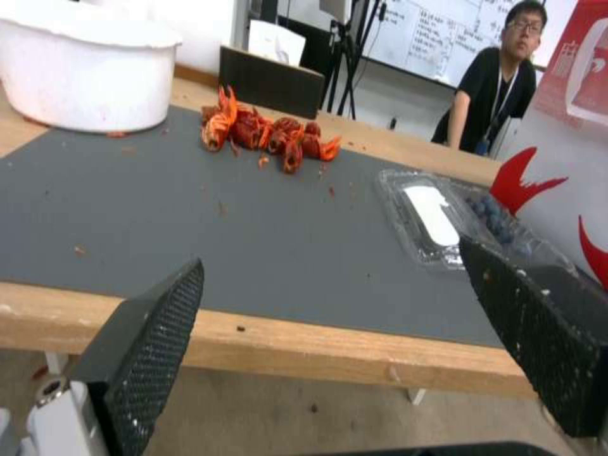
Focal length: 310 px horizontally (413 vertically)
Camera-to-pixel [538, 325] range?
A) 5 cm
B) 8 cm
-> B) 8 cm
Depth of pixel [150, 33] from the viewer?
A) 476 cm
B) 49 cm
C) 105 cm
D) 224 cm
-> B) 49 cm
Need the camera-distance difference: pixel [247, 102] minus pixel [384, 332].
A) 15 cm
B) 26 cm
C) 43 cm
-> C) 43 cm
